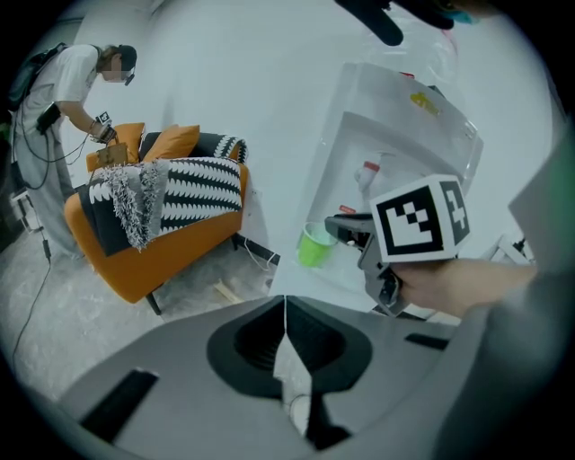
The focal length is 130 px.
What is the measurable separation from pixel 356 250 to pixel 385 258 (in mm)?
183

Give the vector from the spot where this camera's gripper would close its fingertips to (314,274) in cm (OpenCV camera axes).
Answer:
(6.2, 6.1, 22.4)

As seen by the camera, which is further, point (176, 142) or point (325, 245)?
point (176, 142)

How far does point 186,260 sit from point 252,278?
0.340 m

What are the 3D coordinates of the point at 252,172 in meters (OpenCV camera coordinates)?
(-0.174, -0.279, 0.622)

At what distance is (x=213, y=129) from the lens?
59.3 centimetres

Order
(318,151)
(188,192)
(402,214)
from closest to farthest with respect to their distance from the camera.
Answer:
(402,214), (318,151), (188,192)

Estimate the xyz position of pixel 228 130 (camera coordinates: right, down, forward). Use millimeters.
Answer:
(-300, -507, 568)

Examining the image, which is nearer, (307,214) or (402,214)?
(402,214)

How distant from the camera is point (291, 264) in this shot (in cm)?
34.1

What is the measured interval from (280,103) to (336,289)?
2.320ft

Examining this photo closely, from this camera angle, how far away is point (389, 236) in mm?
107

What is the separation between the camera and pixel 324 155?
20.9 centimetres

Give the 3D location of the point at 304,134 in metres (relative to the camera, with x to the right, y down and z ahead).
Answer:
(0.065, -0.376, 0.465)

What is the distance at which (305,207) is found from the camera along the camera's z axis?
26.2cm

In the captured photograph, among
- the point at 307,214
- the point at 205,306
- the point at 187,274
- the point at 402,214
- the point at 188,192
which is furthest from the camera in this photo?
the point at 187,274

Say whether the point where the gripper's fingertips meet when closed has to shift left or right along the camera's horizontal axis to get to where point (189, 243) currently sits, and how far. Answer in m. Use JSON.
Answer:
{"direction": "left", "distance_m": 0.382}

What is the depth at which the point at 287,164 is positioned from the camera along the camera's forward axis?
0.542 meters

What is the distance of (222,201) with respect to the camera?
0.465m

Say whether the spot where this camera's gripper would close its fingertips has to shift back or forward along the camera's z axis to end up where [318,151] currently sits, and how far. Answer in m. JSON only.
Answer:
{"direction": "forward", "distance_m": 0.099}

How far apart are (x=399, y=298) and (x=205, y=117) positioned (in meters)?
1.063

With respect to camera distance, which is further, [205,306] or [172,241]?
[205,306]

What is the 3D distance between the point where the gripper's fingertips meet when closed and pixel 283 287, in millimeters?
315

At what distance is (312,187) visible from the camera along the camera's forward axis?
9.46 inches

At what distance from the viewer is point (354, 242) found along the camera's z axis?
178mm

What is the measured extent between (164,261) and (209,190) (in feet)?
0.954

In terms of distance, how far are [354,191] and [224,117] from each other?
74.5 centimetres
